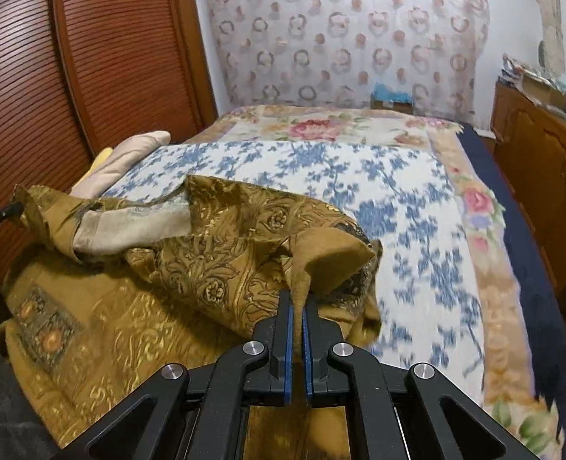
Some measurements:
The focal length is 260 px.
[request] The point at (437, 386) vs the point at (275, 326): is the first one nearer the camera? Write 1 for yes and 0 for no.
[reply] 1
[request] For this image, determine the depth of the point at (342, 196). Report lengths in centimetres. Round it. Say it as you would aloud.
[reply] Thirty-one centimetres
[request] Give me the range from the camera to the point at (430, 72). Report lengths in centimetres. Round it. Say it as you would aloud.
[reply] One hundred fifty centimetres
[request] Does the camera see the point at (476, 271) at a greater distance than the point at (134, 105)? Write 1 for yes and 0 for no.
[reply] 0
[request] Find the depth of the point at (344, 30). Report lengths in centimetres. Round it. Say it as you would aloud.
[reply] One hundred fifty-four centimetres
